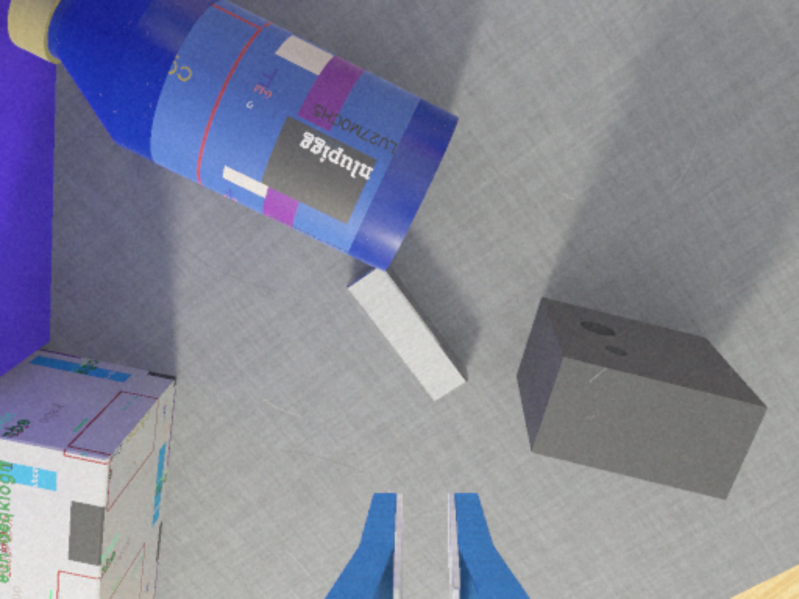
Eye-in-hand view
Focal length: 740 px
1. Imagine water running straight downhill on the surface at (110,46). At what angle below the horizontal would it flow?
About 32°
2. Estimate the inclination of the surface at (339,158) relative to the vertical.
About 81°
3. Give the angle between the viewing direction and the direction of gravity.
About 19°
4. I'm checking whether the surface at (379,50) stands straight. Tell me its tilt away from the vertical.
About 90°
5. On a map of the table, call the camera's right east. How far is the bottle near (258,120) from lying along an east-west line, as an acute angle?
About 26°
